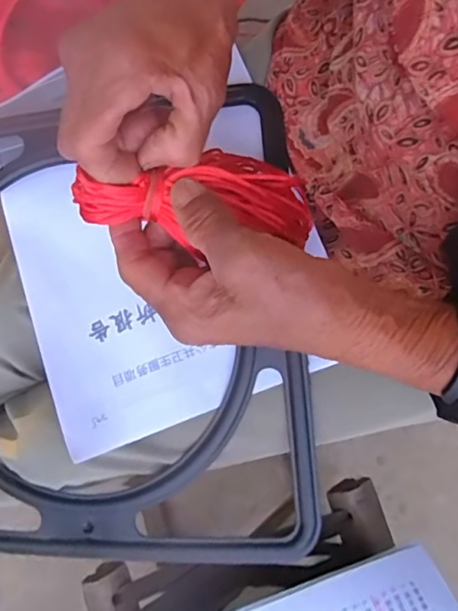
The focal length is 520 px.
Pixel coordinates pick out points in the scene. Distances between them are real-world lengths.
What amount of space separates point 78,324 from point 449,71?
0.285m

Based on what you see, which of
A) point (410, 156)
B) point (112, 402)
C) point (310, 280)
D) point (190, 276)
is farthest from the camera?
point (112, 402)

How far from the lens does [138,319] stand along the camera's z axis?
37.9 cm

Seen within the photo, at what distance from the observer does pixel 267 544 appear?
0.379 m

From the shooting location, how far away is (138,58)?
0.720ft

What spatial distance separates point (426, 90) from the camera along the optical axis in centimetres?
26.1

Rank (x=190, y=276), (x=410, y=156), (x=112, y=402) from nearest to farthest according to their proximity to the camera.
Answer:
(x=190, y=276) → (x=410, y=156) → (x=112, y=402)

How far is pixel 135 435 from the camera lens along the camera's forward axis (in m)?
0.369

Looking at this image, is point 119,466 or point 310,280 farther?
point 119,466

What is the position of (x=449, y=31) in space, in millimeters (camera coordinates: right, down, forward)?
(108, -133, 243)

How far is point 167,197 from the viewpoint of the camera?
10.62 inches

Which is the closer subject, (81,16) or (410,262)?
(410,262)

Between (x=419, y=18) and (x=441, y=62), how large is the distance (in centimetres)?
2.5

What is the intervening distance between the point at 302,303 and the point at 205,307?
1.76 inches

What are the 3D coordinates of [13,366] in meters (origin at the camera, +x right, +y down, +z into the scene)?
(-0.164, 0.045, 0.403)

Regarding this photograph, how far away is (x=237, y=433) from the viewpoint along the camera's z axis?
1.220 feet

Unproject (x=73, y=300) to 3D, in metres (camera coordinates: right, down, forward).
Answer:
(-0.114, -0.005, 0.382)

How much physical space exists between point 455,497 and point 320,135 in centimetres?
58.3

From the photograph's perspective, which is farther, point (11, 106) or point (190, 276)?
point (11, 106)

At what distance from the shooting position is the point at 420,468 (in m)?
0.750

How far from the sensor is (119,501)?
1.282 ft

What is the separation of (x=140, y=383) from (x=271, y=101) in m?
0.220

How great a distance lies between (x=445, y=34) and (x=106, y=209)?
19.1 cm
